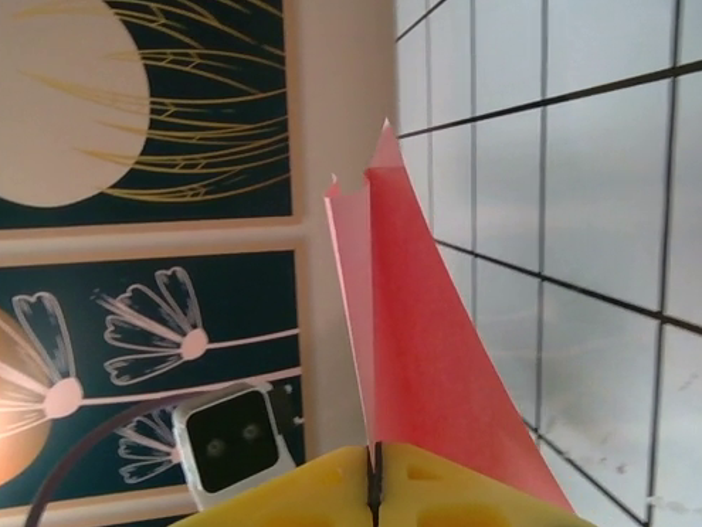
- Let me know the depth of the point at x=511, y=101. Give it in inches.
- ~13.9in
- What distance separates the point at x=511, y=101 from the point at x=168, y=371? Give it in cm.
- ~54.6cm
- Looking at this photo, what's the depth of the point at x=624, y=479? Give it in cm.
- ~26.4cm
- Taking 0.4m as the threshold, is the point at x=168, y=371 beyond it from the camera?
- yes
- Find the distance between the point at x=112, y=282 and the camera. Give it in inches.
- ~26.9in
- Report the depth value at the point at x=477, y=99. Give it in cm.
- ~40.3cm
